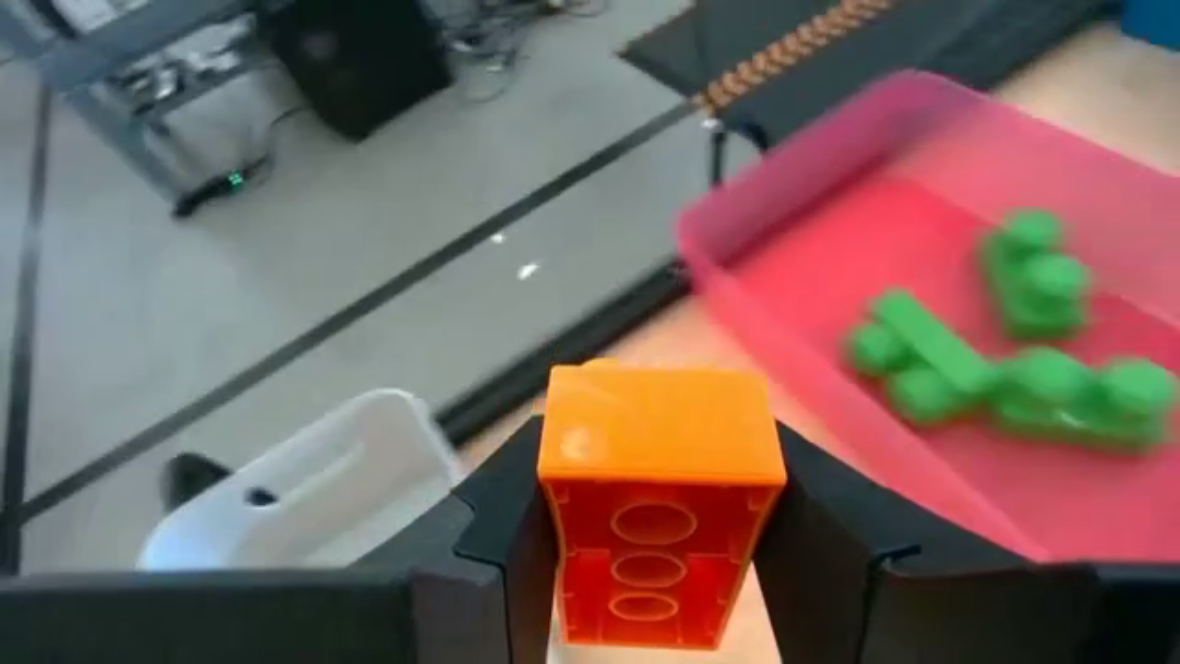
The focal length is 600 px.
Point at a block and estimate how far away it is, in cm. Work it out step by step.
Position in the image: (1038, 279)
Edges: (1009, 219), (1063, 336)
Span in the image = sqrt((1063 - 1009)^2 + (336 - 219)^2) = 129 px
Real span: about 6.5 cm
Distance = focal length * real span / span in the image = 600 * 6.5 / 129 = 30.2 cm
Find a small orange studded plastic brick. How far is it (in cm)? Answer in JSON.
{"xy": [660, 471], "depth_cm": 7.4}
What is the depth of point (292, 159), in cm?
215.1
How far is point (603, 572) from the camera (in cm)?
9.2
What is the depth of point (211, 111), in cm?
248.2
